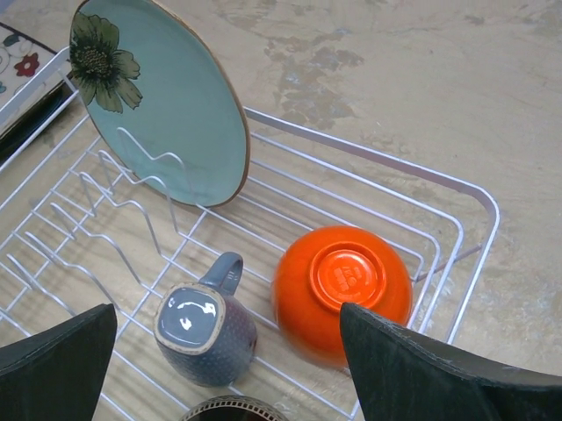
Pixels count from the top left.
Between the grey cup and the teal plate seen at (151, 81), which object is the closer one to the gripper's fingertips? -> The grey cup
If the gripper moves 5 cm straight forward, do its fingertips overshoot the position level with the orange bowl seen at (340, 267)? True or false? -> False
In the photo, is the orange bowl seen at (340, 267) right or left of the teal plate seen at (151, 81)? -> Right
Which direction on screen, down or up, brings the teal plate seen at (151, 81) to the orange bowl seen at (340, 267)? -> Down
